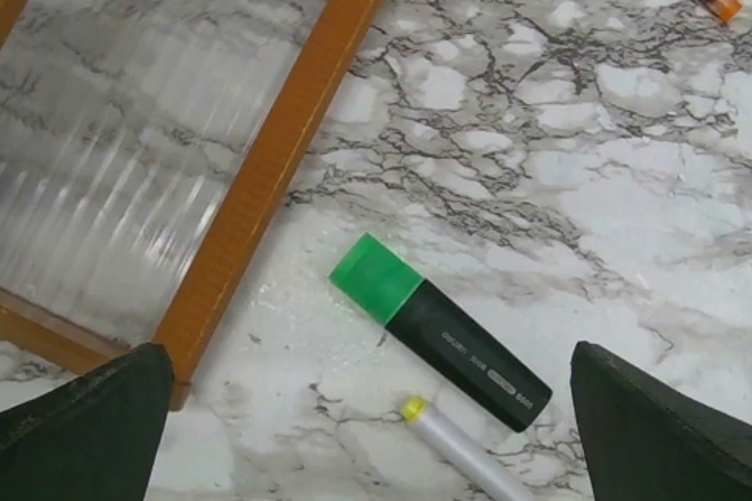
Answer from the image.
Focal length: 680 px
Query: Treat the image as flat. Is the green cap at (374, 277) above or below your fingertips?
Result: above
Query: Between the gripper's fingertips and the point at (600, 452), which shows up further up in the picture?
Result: the gripper's fingertips
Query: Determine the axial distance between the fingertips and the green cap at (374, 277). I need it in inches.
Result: 3.8
